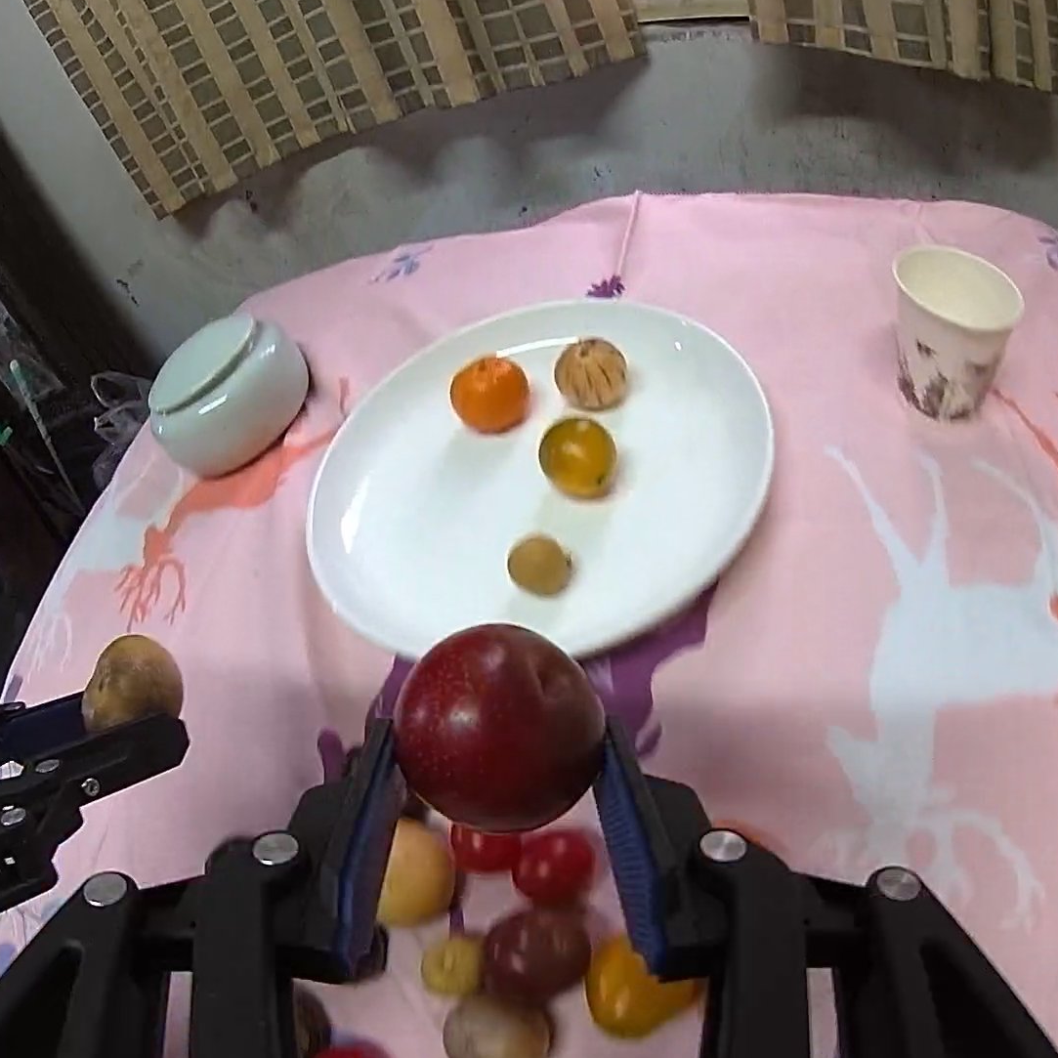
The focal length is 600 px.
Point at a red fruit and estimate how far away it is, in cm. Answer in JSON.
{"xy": [501, 718], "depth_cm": 10.0}
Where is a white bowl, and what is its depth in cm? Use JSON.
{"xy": [225, 396], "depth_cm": 39.1}
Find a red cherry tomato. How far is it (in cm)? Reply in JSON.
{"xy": [556, 867], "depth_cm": 20.4}
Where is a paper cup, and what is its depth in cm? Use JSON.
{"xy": [962, 308], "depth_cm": 21.8}
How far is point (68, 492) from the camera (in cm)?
136.9
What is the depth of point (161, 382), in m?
0.401
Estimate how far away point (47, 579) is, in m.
1.519
